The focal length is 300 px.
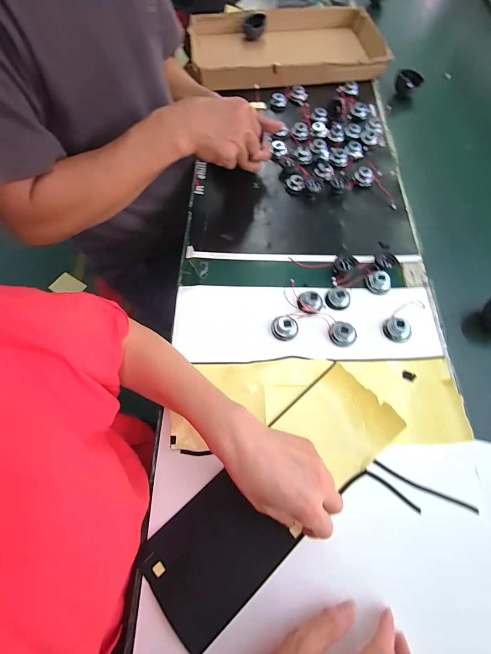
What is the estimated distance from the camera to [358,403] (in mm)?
366

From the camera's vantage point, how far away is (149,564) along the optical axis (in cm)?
30.8

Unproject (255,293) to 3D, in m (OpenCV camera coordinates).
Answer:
(0.015, -0.051, 0.447)

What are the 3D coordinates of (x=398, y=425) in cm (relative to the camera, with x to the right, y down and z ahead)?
(17.9, 11.5, 34.6)

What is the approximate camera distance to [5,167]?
0.341 metres

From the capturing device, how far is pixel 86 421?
0.250 meters

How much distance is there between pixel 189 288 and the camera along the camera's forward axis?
449mm

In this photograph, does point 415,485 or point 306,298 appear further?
point 306,298

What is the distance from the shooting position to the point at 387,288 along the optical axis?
1.464 feet

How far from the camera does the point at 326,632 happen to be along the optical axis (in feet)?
0.867

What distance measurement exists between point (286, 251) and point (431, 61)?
50.82 inches

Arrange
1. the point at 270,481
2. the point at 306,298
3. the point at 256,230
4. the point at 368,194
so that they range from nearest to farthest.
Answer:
the point at 270,481, the point at 306,298, the point at 256,230, the point at 368,194

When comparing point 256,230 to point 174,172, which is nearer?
point 256,230

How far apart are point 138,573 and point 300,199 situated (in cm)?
57.7

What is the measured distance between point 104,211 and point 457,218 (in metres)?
1.283

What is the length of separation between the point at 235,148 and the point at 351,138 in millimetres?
306

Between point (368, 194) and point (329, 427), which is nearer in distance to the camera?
point (329, 427)

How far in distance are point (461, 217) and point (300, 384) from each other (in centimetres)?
117.3

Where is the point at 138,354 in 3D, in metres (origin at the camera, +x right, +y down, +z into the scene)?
(-0.122, 0.031, 0.337)

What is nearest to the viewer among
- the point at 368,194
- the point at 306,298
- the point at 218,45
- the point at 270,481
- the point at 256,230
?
the point at 270,481

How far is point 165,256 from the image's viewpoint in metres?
0.614

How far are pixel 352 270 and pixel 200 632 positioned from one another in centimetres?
46.4

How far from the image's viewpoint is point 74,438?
0.230 meters
